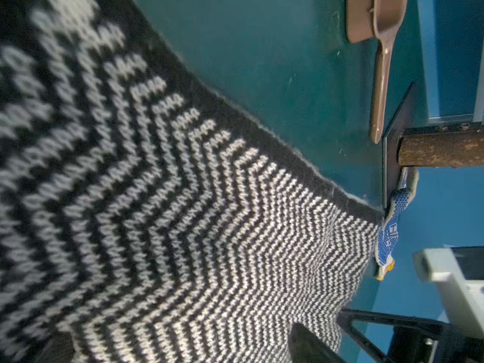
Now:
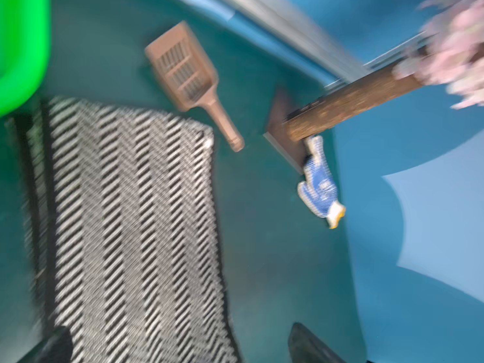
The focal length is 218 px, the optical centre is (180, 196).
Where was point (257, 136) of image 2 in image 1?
[382, 137]
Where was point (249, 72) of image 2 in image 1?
[404, 45]
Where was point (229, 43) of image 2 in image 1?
out of view
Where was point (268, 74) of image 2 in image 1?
[412, 63]
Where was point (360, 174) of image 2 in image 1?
[420, 231]
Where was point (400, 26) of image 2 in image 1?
out of view
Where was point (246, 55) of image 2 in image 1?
[412, 18]
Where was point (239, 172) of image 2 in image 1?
[352, 174]
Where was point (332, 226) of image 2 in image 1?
[379, 277]
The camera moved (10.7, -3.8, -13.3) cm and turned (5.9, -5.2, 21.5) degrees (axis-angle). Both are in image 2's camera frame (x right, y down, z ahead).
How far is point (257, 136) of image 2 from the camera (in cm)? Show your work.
In image 1: (382, 137)
Lens distortion: small
Corrected for the turn = (382, 137) rotated by (-5.9, 5.2, -21.5) degrees = (378, 80)
Shift in x = 378 - 257 = 121 px
Pixels from centre = 378 - 180 = 198 px
Depth = (focal length × move right - pixels from centre × move ahead) / shift = (218 × 10.7 - 198 × (-13.3)) / 121 = (2332.6 - (-2633.4)) / 121 = 4966 / 121 = 41.0 cm
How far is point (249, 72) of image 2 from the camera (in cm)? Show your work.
In image 1: (404, 45)
Lens distortion: small, but non-square pixels can throw off triangulation
Depth ≈ 42.4 cm
